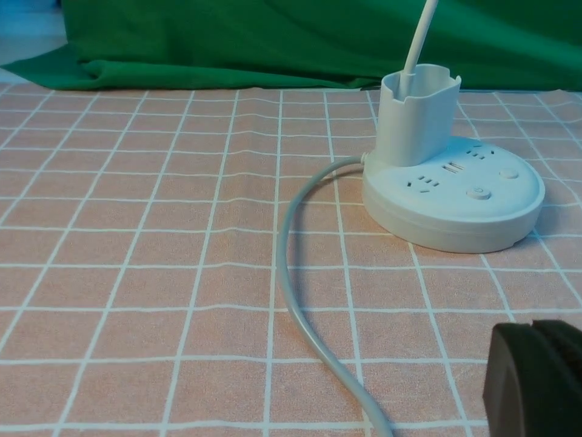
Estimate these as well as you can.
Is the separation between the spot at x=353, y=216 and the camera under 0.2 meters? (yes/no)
No.
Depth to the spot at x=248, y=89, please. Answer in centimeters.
From the viewpoint of this photo, the spot at x=248, y=89 is 60.5 centimeters away.
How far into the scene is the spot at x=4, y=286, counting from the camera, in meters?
Along the camera's viewing axis, the spot at x=4, y=286 is 0.344 meters out.
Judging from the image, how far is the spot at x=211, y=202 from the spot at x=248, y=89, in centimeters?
The Euclidean distance from the spot at x=211, y=202 to the spot at x=248, y=89 measures 22.6 centimeters.
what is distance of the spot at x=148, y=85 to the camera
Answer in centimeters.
The spot at x=148, y=85 has a depth from the camera of 59.9 centimeters.
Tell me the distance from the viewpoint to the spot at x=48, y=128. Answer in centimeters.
The distance from the camera to the spot at x=48, y=128 is 52.3 centimeters.
